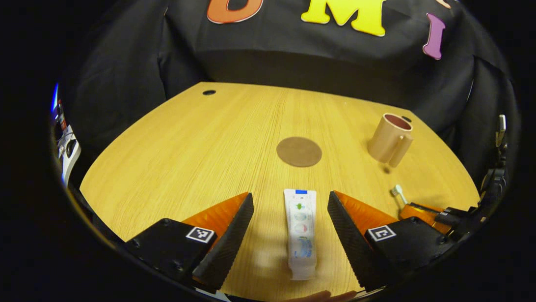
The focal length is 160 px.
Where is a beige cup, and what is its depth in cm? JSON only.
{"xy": [390, 142], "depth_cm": 28.6}
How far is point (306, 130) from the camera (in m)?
0.387
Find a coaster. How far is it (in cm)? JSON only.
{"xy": [299, 150], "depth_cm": 31.8}
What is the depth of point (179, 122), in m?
0.345
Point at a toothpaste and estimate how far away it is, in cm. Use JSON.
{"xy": [299, 197], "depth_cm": 21.0}
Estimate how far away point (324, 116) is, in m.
0.462
